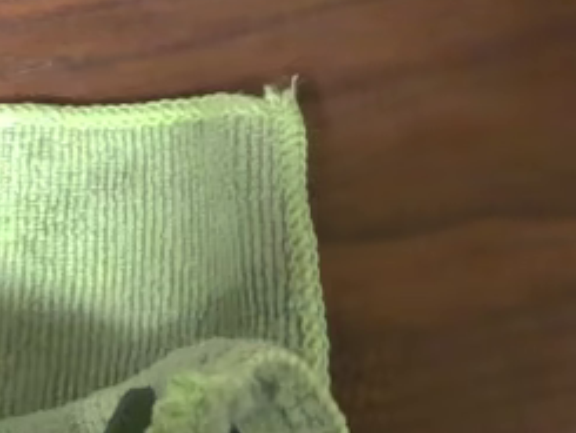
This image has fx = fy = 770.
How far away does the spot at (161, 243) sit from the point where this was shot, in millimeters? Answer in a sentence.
From the lens, the spot at (161, 243) is about 147 millimeters away.

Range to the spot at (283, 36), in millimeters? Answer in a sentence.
Seen from the camera, the spot at (283, 36) lies at a depth of 159 millimeters.

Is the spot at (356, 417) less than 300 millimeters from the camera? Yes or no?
Yes

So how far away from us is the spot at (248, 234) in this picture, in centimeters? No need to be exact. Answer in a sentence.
The estimated depth of the spot at (248, 234) from the camera is 15 centimeters.

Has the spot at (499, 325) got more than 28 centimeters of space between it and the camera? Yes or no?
No

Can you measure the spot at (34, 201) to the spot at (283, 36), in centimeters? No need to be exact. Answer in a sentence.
Going straight from the spot at (34, 201) to the spot at (283, 36) covers 6 centimeters.

